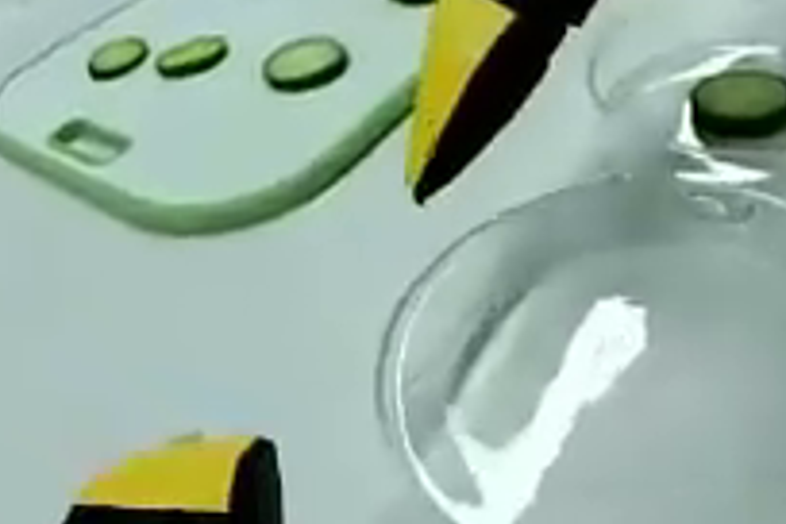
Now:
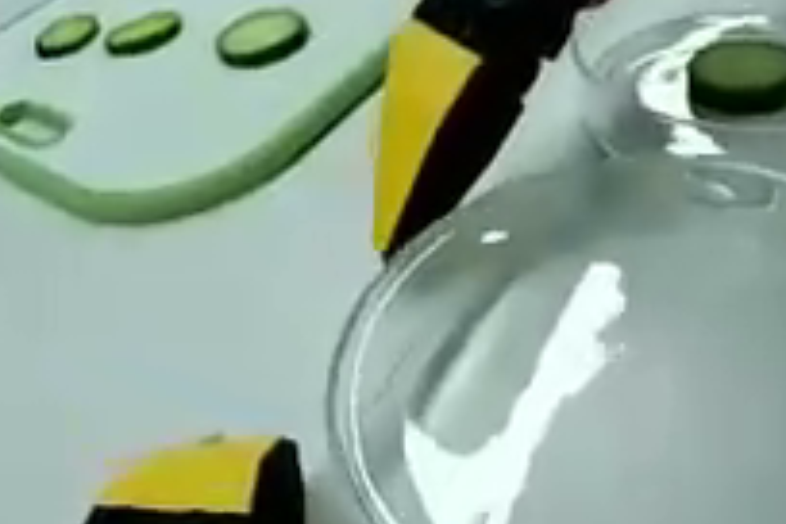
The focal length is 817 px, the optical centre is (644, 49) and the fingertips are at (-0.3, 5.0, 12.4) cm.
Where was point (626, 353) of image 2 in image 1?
[646, 351]
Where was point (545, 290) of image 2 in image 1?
[564, 294]
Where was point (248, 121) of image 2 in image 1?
[295, 142]
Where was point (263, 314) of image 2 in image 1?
[307, 317]
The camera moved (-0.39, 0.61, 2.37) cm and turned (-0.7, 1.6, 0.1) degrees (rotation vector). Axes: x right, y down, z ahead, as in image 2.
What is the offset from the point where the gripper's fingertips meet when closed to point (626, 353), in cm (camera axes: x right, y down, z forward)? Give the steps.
Match in image 1: (646, 351)
Lens distortion: small
Corrected for the turn = (646, 351) rotated by (0.7, -1.6, -0.1) degrees = (624, 340)
Parallax in y = 340 - 353 = -13 px
Pixels from centre = 340 - 49 = 291 px
Depth = (focal length * move down - pixels from centre * move ahead) / parallax = (817 * 0.61 - 291 * 2.37) / (-13) = (498.37 - 689.67) / (-13) = -191.3 / (-13) = 14.7 cm
Right of the camera ~ -0.3 cm
Down from the camera ~ 5.8 cm
From the fingertips = (right, down, depth) - fingertips = (-0.3, 5.8, 14.7) - (-0.3, 5.0, 12.4) = (0.0, 0.8, 2.3) cm
Is that point where the fingertips would close? no
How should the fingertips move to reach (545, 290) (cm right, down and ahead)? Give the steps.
Match in image 1: (564, 294)
Lens distortion: small
Corrected for the turn = (564, 294) rotated by (0.7, -1.6, -0.1) degrees = (542, 284)
Parallax in y = 284 - 290 = -6 px, too small to triangulate
Estimated depth ~ 15.6 cm
Right of the camera ~ -2.0 cm
Down from the camera ~ 4.8 cm
From the fingertips = (right, down, depth) - fingertips = (-2.0, 4.8, 15.6) - (-0.3, 5.0, 12.4) = (-1.7, -0.2, 3.2) cm
Is that point where the fingertips would close? no
